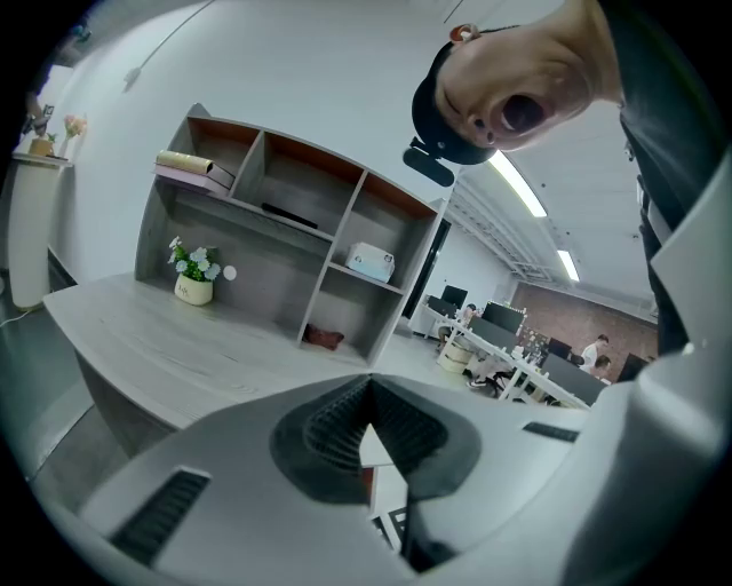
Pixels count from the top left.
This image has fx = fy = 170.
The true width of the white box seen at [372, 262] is 9.5 centimeters.
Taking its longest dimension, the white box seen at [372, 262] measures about 14.3 centimeters.
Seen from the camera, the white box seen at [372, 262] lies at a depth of 50.1 centimeters.
